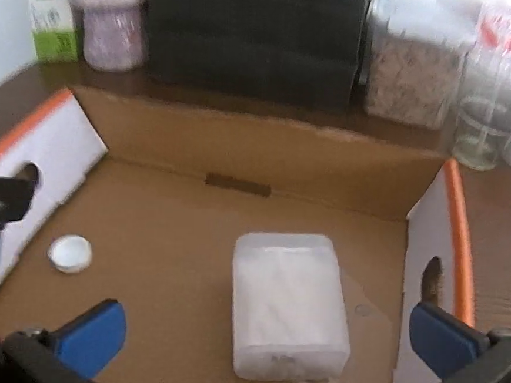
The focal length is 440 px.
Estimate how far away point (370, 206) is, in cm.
35.4
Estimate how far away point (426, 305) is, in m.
0.12
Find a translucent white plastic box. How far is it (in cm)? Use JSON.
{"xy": [289, 306], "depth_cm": 23.7}
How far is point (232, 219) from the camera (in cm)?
34.6
